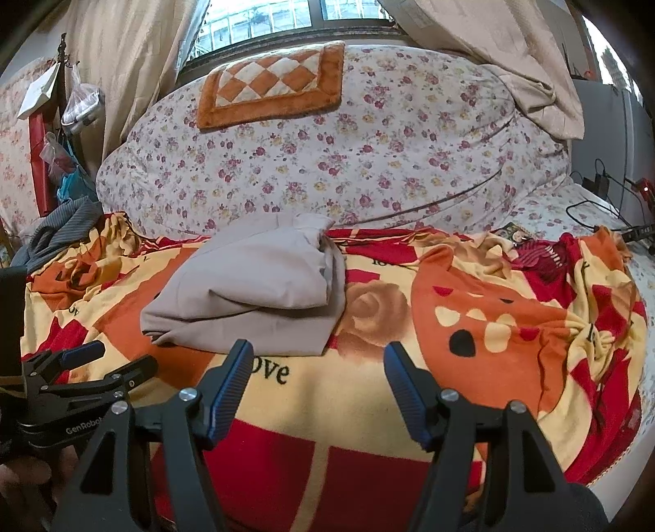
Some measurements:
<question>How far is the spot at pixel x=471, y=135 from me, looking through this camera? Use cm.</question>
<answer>roughly 46.9 centimeters</answer>
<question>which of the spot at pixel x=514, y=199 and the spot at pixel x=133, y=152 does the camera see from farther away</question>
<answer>the spot at pixel x=133, y=152</answer>
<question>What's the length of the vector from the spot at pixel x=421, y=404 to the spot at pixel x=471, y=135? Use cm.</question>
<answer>roughly 67.3 centimeters</answer>
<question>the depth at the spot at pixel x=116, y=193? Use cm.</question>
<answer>roughly 64.3 centimeters</answer>
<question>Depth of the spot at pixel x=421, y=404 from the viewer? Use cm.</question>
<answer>roughly 7.3 centimeters</answer>
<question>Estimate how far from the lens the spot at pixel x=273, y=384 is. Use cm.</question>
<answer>roughly 20.1 centimeters</answer>
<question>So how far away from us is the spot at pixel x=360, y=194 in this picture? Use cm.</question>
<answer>roughly 50.8 centimeters</answer>
